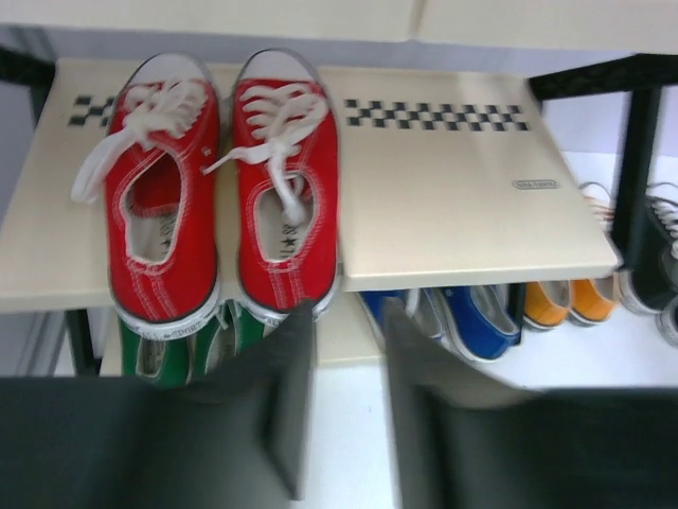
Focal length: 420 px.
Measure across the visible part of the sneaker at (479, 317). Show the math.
Actual span: about 7.4 cm
Endpoints: (447, 335), (502, 306)
Apparent span = sqrt((502 - 447)^2 + (335 - 306)^2) = 62 px
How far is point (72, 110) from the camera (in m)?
0.343
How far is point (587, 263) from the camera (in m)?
0.333
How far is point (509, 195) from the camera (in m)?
0.361
